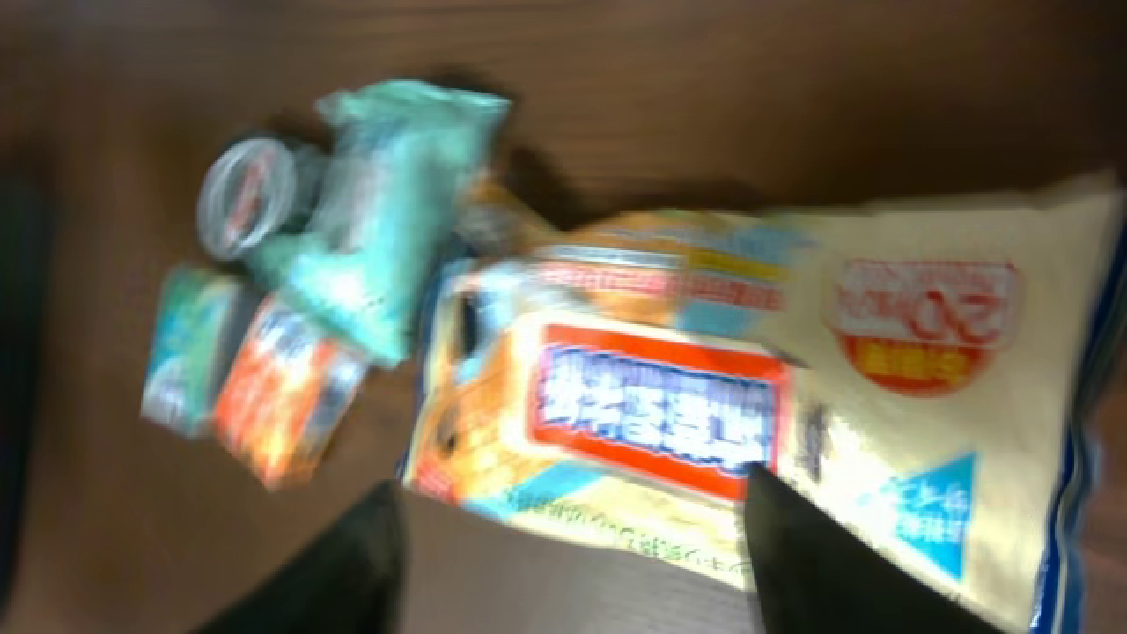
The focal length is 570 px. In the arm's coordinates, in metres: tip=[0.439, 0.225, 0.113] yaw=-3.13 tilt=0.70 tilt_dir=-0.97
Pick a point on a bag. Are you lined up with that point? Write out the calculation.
Bag: pixel (703, 405)
Where the gripper would land if it went straight down: (672, 471)
Offset right in the image ≈ 0.010 m
Offset up in the image ≈ 0.019 m
Image right, in the arm's axes = (cos(yaw), sin(yaw)) = (cos(-3.13), sin(-3.13)) = (-1.000, -0.012)
Image up, in the arm's axes = (-sin(yaw), cos(yaw)) = (0.012, -1.000)
Move = offset right × image right + offset up × image up = 0.010 × (-1.000, -0.012) + 0.019 × (0.012, -1.000) = (-0.010, -0.019) m
New position = tip + move = (0.439, 0.225) + (-0.010, -0.019) = (0.429, 0.206) m
Distance to move = √((-0.010)² + (-0.019)²) = 0.021 m
Lined up (within 0.02 m)? 0.021 ≥ 0.02, so no
